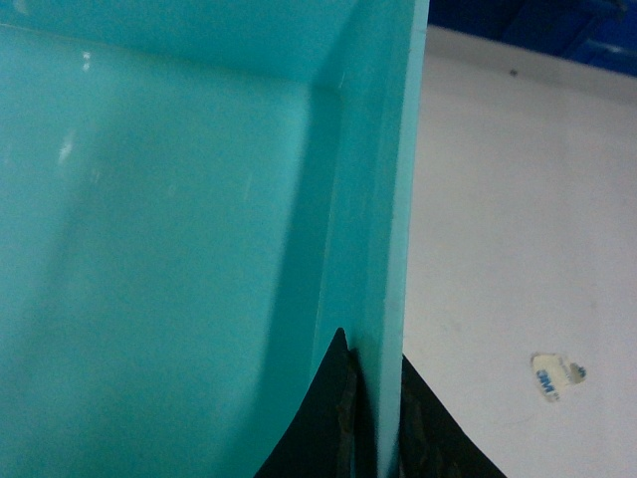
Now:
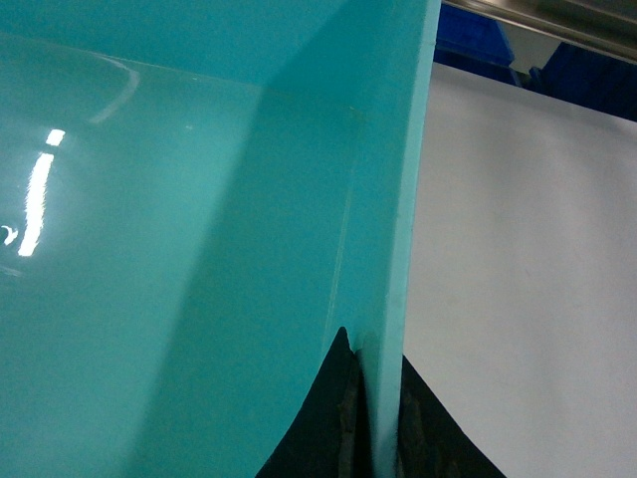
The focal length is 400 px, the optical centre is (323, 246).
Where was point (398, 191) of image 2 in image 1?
moved
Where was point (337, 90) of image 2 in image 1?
out of view
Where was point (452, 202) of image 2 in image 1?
[476, 124]
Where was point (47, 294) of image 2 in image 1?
out of view
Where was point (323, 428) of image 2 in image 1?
on the gripper
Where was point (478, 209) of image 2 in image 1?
[506, 132]
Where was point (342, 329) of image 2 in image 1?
on the gripper
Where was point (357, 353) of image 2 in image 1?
on the gripper
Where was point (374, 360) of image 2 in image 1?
on the gripper
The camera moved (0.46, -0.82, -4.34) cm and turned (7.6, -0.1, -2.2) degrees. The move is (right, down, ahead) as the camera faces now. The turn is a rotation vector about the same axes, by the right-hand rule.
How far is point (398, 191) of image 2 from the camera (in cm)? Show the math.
Same point in image 1: it moved, so can't triangulate
Depth ≈ 8.3 cm
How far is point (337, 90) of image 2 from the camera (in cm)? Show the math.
Same point in image 1: out of view, so can't triangulate
Depth ≈ 20.0 cm
